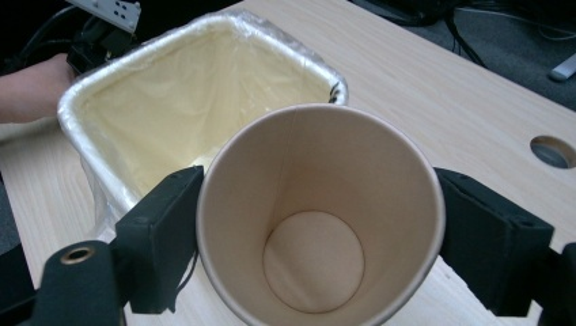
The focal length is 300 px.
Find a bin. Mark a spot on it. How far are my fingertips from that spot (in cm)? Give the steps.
Where the fingertips would meet: at (310, 185), depth ≈ 11.2 cm
Bin: at (189, 107), depth ≈ 29.4 cm
Forward = object depth - fingertip depth = 29.4 - 11.2 = 18.2 cm
Right of the fingertips ≈ -10.6 cm
Down from the fingertips ≈ -6.4 cm
Distance = √(forward² + right² + down²) = √(18.2² + (-10.6)² + (-6.4)²) = 22.0 cm
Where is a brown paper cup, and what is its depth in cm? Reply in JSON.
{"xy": [319, 224], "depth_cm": 15.9}
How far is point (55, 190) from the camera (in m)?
0.334
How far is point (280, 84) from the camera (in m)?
0.255
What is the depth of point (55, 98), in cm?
32.7
